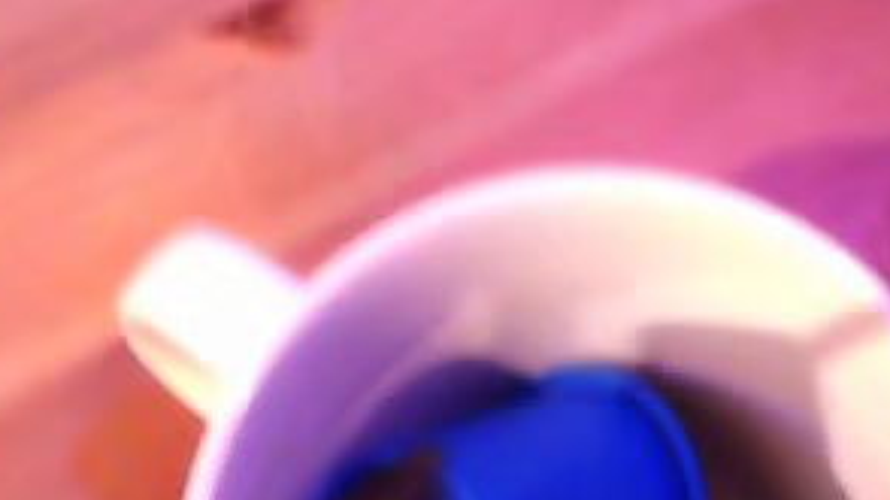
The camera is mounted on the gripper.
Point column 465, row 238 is 0.077 m above the table.
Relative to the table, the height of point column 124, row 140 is 0.000 m.
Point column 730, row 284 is 0.070 m above the table.
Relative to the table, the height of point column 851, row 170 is 0.000 m.
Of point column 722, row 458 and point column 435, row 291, point column 435, row 291 is higher.
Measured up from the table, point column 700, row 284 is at 0.068 m.
